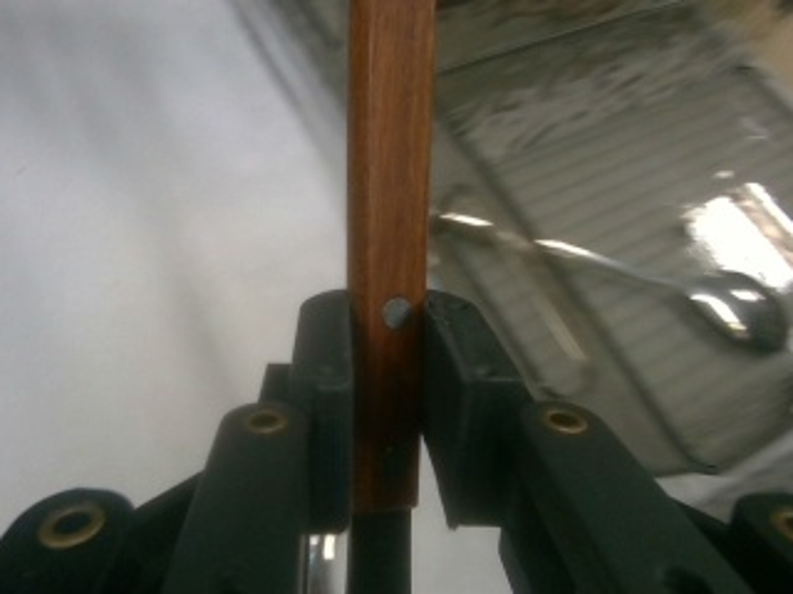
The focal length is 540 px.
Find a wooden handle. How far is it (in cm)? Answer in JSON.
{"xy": [377, 290], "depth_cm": 8.7}
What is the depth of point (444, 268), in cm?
24.6
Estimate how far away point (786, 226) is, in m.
0.275
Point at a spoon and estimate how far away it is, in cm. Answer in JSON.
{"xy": [732, 300], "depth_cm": 25.0}
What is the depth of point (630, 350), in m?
0.237
